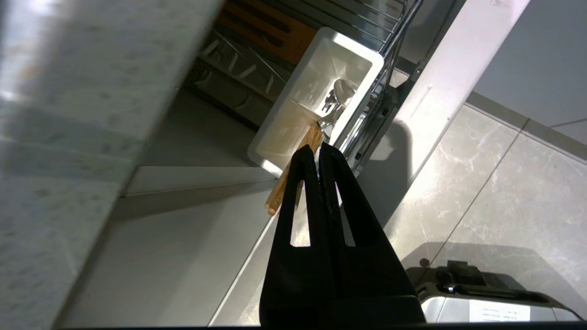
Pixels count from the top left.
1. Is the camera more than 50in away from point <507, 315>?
No
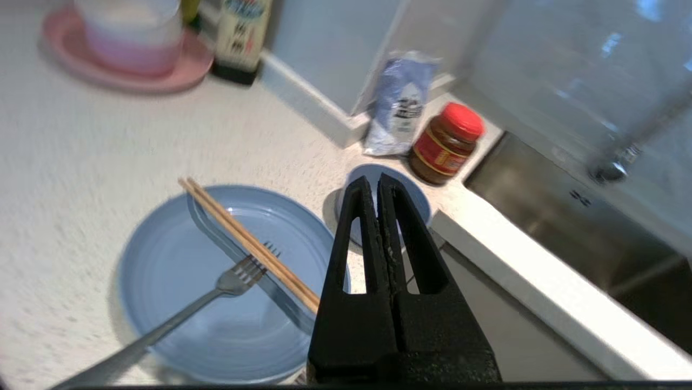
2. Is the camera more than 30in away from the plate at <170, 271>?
No
